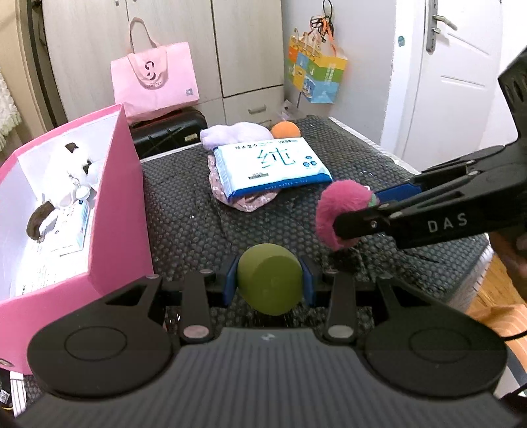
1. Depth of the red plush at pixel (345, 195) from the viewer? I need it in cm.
The red plush at pixel (345, 195) sits about 17.1 centimeters away.
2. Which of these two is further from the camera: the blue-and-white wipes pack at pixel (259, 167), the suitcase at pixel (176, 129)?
My answer is the suitcase.
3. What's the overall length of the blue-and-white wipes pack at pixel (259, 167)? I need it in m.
About 0.118 meters, I think.
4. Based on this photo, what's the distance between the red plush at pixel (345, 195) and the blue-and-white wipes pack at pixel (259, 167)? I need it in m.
approx 0.121 meters
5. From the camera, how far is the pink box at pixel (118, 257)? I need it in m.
Depth: 0.121 meters.
